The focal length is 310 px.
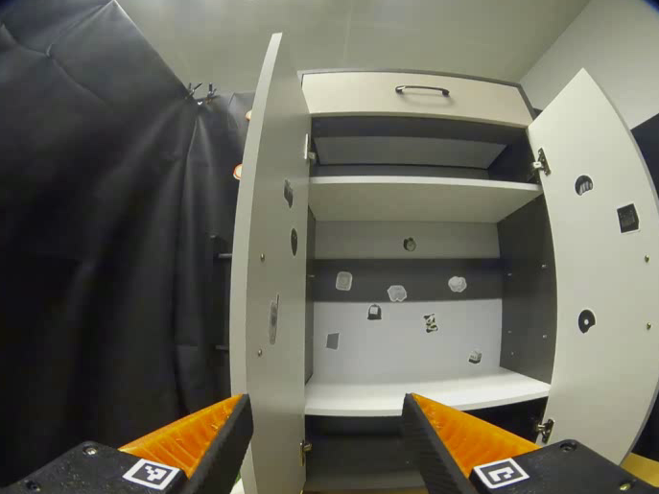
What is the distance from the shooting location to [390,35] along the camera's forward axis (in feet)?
4.946

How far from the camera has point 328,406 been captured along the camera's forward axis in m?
0.455

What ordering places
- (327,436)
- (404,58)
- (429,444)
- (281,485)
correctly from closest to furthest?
(429,444) → (281,485) → (327,436) → (404,58)

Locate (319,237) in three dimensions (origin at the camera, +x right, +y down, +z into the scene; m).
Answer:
(-0.025, -0.028, 0.791)

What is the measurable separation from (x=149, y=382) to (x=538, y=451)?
2.668 ft

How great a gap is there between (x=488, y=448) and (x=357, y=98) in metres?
0.647

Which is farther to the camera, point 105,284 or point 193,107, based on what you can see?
point 193,107

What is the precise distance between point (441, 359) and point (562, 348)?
0.351m

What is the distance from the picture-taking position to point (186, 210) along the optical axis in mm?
845

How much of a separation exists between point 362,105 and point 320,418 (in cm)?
82.7

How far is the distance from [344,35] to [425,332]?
77.99 inches

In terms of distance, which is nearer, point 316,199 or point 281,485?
point 281,485

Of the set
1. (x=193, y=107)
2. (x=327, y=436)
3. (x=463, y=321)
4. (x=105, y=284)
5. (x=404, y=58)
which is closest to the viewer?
(x=105, y=284)

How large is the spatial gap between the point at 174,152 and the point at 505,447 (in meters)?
1.018

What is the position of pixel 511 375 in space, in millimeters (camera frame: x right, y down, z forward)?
(434, 338, 572)

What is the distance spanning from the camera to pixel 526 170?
0.557 meters

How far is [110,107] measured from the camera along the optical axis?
513 millimetres

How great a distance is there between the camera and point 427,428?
10.4 cm

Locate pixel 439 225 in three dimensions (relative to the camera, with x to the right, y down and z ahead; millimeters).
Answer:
(292, -66, 773)

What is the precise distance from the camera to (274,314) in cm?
30.8

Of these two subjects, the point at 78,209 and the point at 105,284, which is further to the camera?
the point at 105,284

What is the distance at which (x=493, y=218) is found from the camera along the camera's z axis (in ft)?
2.363

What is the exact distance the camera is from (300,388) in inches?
16.20
